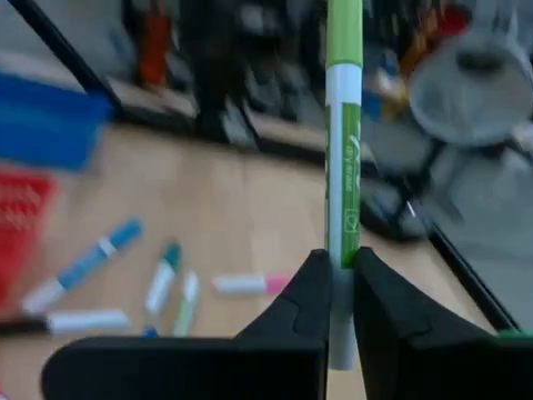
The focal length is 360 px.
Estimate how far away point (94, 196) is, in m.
0.395
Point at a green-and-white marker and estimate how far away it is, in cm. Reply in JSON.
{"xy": [344, 57], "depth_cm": 10.0}
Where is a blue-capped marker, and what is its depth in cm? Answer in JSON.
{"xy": [50, 292], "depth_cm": 27.5}
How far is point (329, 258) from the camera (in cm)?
9.8
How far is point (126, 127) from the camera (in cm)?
54.6
